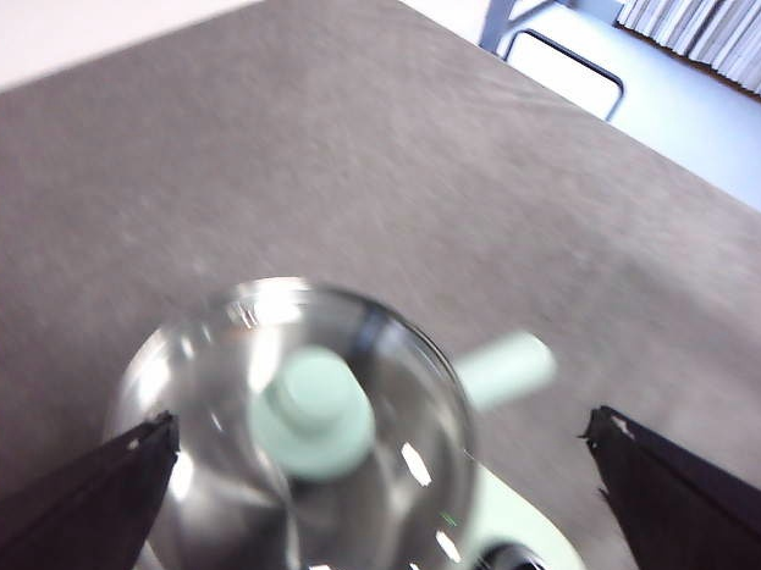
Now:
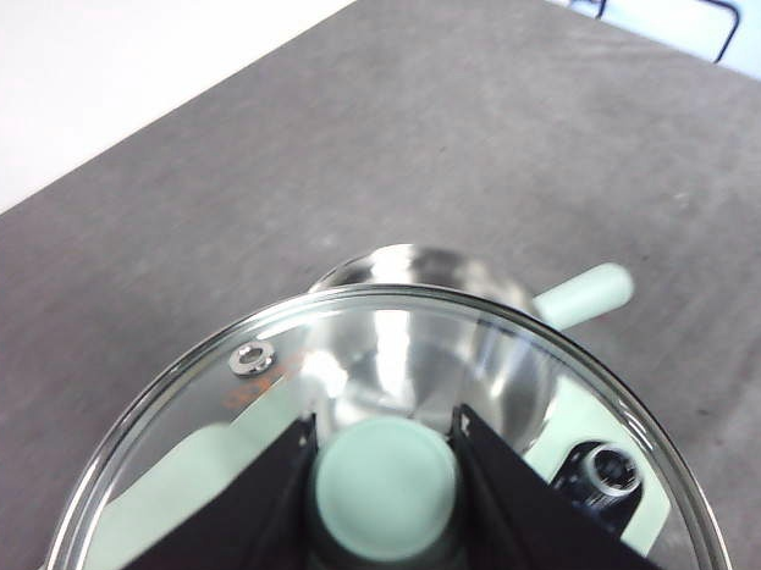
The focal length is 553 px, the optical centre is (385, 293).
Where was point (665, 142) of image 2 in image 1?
[567, 198]
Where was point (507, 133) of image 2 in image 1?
[414, 168]
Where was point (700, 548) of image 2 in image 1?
moved
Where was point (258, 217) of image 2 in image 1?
[113, 227]
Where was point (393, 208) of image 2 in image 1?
[284, 234]
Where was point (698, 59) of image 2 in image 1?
[598, 120]
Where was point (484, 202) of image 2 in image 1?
[386, 239]
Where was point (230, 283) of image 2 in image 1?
[63, 308]
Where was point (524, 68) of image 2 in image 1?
[436, 103]
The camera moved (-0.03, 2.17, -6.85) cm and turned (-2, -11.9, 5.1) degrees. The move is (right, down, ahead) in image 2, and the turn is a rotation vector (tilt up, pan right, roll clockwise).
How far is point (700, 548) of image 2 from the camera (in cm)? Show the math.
In image 1: it moved, so can't triangulate
Depth ≈ 13.1 cm
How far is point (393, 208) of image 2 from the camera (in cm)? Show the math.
In image 1: (284, 234)
Lens distortion: small
With the camera's turn undone = (284, 234) rotated by (2, 11.9, -5.1) degrees = (394, 220)
Parallax in y = 220 - 208 = 12 px
Pixels from centre = 220 - 293 = -73 px
Depth = (focal length × move down - pixels from centre × move ahead) / parallax = (553 × 2.17 - (-73) × (-6.85)) / 12 = (1200.01 - 500.05) / 12 = 699.96 / 12 = 58.3 cm
